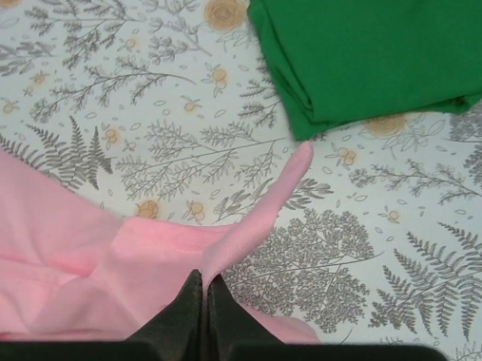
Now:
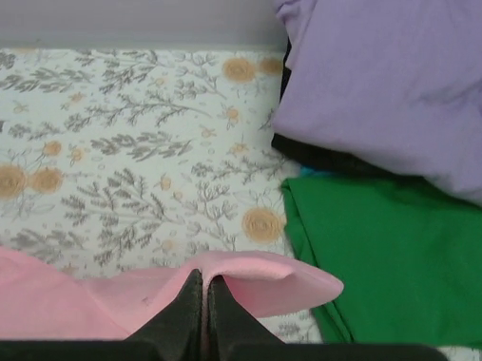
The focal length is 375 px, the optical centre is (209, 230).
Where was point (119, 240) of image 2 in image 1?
[85, 42]
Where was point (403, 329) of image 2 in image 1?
[366, 91]
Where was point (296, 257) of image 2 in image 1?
[260, 40]
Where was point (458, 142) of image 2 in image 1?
out of view
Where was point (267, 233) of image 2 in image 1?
[231, 19]
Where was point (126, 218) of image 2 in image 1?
[90, 21]
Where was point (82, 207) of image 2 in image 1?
[46, 15]
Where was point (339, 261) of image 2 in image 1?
[301, 31]
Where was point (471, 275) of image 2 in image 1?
[447, 34]
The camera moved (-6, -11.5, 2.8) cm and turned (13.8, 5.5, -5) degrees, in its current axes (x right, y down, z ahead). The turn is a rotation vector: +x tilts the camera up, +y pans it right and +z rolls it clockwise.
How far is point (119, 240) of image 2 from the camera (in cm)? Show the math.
Same point in image 1: (85, 42)
Lens distortion: small
Without the rotation = (85, 42) rotated by (-13.8, -5.5, 5) degrees = (69, 130)
Disparity in y = 130 - 240 = -110 px
Pixels from centre = 130 - 230 = -100 px
Depth = (focal length · move down - pixels from centre · move ahead) / disparity = (375 · (-11.5) - (-100) · 2.8) / (-110) = (-4312.5 - (-280)) / (-110) = -4032.5 / (-110) = 36.7 cm
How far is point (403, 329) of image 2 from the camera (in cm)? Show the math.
Same point in image 1: (366, 91)
Lens distortion: small
Without the rotation = (366, 91) rotated by (-13.8, -5.5, 5) degrees = (325, 201)
Disparity in y = 201 - 329 = -128 px
Pixels from centre = 201 - 230 = -29 px
Depth = (focal length · move down - pixels from centre · move ahead) / disparity = (375 · (-11.5) - (-29) · 2.8) / (-128) = (-4312.5 - (-81.2)) / (-128) = -4231.3 / (-128) = 33.1 cm
